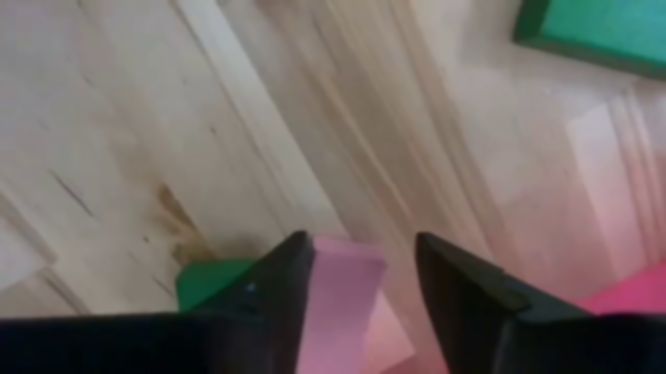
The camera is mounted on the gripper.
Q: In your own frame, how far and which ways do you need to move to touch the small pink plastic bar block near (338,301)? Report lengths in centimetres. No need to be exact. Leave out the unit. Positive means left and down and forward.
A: 1, 2, 0
